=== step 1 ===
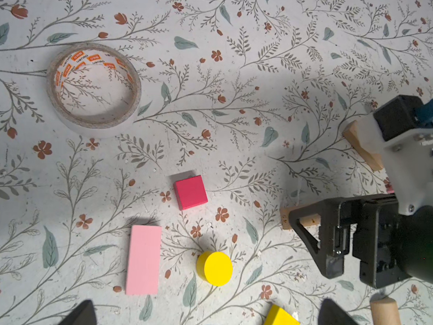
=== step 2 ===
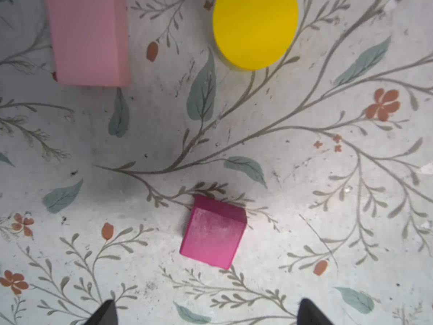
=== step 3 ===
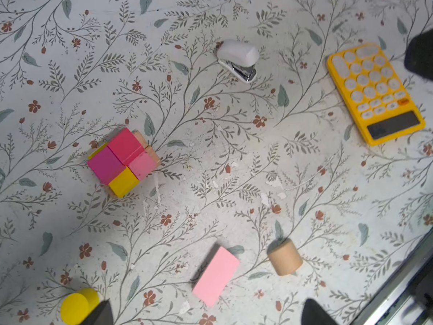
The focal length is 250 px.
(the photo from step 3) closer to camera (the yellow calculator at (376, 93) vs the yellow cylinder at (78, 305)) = yellow cylinder
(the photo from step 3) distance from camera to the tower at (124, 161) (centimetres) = 28
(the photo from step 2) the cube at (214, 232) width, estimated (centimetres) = 3
